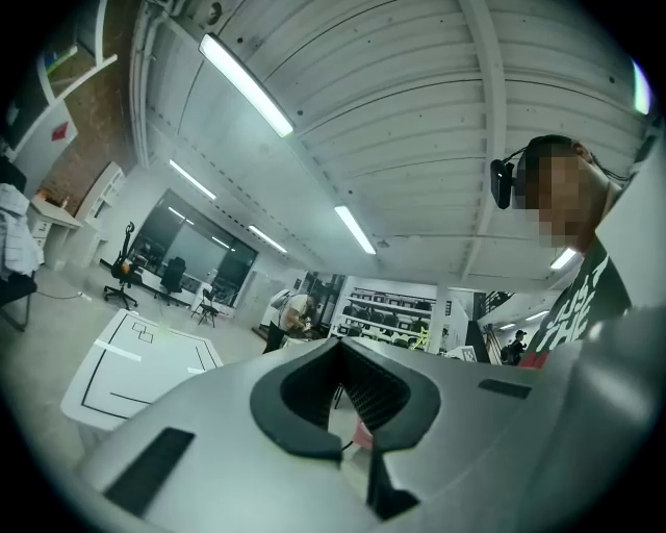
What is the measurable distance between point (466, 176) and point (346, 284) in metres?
4.587

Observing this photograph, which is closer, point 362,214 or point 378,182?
point 378,182

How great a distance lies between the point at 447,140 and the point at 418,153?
31.6 cm

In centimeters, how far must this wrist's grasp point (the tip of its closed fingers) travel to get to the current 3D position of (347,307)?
368.5

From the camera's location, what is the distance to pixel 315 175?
5.830ft

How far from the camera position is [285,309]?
2211 mm

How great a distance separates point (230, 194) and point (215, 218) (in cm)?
215.6

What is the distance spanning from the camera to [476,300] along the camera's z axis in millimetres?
6780

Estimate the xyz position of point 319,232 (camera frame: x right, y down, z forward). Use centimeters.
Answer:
(-32.0, -71.1, 339.5)

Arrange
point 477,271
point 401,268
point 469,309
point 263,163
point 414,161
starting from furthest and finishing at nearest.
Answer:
1. point 469,309
2. point 401,268
3. point 477,271
4. point 263,163
5. point 414,161

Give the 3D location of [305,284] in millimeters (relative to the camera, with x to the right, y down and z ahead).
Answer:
(-1000, 676, 5309)

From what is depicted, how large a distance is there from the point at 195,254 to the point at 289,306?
12.788 ft

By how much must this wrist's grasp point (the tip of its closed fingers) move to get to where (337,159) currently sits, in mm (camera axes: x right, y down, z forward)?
(28, -1299, 1548)

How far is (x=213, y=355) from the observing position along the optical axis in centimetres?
70.1

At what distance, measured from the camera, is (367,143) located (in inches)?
53.63

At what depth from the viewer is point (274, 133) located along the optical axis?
1.500 meters

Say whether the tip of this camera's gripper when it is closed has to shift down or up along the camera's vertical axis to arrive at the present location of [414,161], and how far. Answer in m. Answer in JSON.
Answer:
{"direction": "up", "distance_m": 1.132}

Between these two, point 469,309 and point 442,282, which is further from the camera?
point 469,309

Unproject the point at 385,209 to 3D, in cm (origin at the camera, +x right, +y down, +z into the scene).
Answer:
(73.8, -80.3, 215.4)

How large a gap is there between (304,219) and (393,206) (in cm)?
179.1

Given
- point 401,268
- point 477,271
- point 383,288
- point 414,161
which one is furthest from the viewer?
point 383,288

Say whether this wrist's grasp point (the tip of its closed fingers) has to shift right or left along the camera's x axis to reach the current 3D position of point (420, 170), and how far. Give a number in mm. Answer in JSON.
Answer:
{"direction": "right", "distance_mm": 920}

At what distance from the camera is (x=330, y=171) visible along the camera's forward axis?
6.053 feet

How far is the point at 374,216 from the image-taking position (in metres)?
2.355

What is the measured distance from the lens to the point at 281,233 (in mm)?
3891

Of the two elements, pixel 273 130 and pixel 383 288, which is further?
pixel 383 288

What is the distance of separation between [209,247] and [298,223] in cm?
317.1
